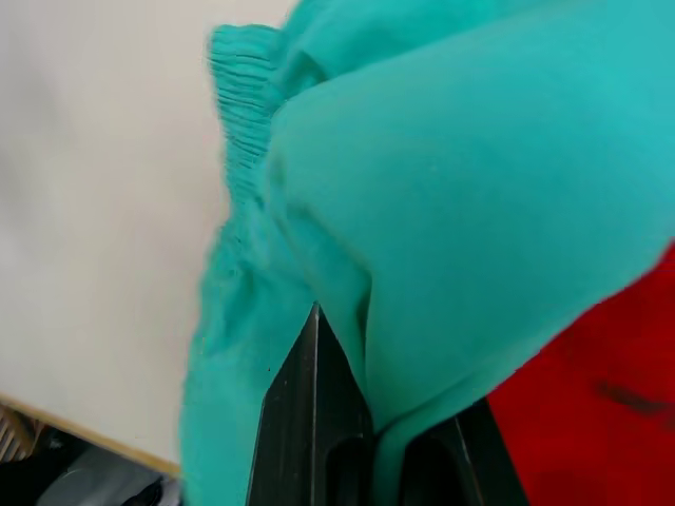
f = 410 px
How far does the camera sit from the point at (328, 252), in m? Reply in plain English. The point at (328, 252) appears at a camera distance of 0.069 meters.
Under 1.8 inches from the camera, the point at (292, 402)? No
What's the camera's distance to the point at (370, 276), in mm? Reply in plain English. The point at (370, 276) appears at a camera distance of 66 millimeters.
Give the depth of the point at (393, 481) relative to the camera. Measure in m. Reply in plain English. The point at (393, 481) appears at a camera distance of 0.061 meters.
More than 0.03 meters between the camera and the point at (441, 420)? Yes
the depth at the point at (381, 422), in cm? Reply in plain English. The camera is separated from the point at (381, 422) by 6.5 centimeters.
